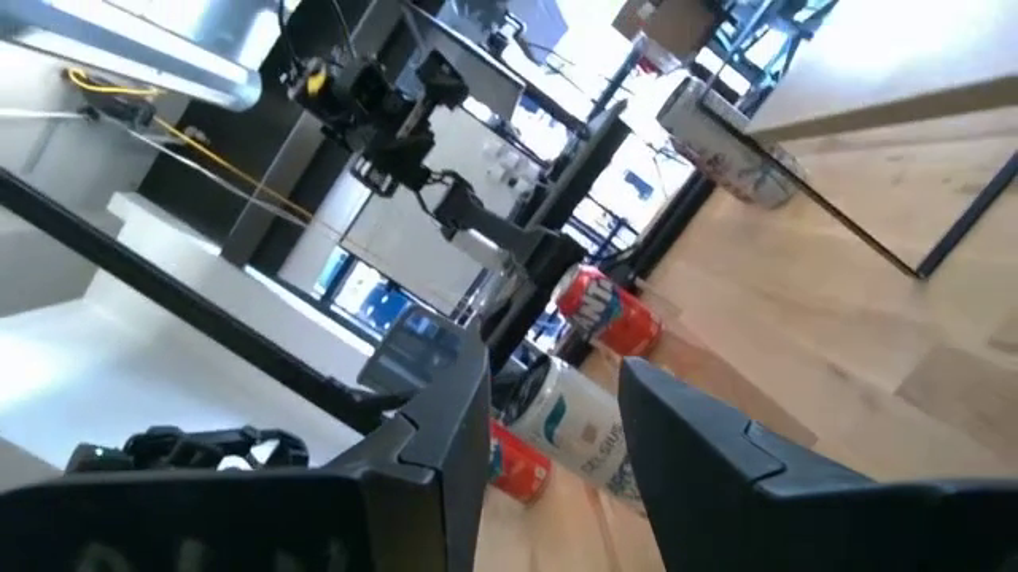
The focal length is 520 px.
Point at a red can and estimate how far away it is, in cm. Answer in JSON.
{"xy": [610, 315], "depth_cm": 57.7}
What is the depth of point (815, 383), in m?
0.331
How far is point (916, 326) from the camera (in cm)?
29.0
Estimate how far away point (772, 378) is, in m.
0.370
